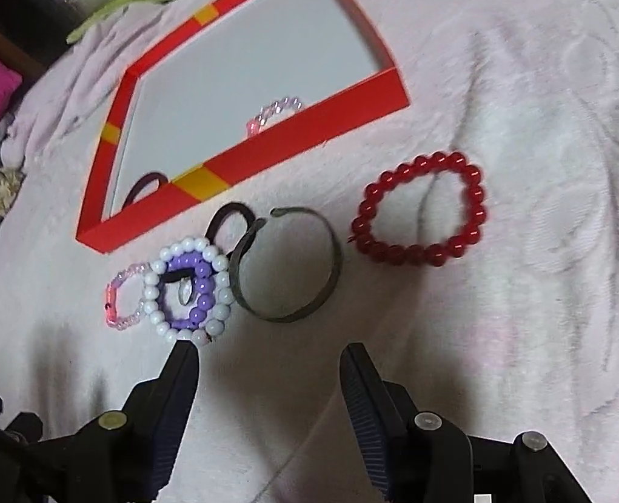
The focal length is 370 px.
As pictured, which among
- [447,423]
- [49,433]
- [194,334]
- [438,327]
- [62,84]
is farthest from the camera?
[62,84]

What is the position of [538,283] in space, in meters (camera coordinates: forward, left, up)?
(0.135, -0.097, -0.013)

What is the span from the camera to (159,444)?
0.235 ft

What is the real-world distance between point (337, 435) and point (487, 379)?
0.224 feet

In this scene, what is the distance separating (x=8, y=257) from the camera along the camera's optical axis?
0.447 meters

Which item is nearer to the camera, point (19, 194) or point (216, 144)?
point (216, 144)

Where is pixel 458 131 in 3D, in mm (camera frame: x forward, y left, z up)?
(179, -80, 63)

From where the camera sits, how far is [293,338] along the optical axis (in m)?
0.178

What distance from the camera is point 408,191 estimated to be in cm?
17.9

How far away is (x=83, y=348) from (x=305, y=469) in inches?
8.31

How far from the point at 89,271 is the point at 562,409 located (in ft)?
1.150

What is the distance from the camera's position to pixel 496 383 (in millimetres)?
131

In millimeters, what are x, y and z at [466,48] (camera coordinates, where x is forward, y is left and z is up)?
(202, -106, 131)

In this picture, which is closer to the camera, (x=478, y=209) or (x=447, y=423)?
(x=447, y=423)

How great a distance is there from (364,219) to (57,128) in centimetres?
67.1

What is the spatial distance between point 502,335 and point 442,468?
8.9 cm

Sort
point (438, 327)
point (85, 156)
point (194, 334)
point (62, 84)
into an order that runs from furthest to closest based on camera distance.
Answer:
point (62, 84)
point (85, 156)
point (194, 334)
point (438, 327)

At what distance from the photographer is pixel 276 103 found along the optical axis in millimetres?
245

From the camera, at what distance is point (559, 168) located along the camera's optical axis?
14.7 centimetres

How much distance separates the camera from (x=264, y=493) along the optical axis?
15.4 centimetres

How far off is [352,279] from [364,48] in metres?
0.166

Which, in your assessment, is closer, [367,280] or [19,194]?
[367,280]

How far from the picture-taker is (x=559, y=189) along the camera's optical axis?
14.3cm
